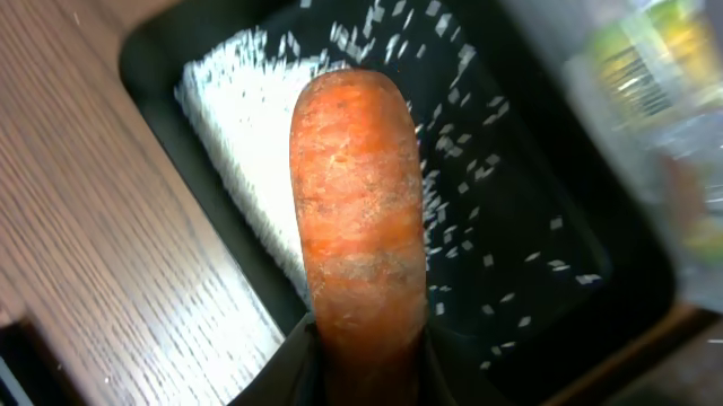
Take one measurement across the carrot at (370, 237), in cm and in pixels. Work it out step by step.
True size ~ 2.5 cm
Opposite edges: (302, 243), (423, 234)
Size in the image = sqrt((423 - 302)**2 + (243 - 234)**2) = 121 px
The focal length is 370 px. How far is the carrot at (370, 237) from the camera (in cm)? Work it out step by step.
Distance from the camera = focal length * true size / size in the image = 370 * 2.5 / 121 = 7.6 cm
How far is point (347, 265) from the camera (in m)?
0.072
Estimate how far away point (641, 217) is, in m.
0.190
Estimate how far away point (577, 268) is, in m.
0.222
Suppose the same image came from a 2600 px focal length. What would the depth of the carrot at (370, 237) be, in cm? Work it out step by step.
Distance from the camera = focal length * true size / size in the image = 2600 * 2.5 / 121 = 53.7 cm
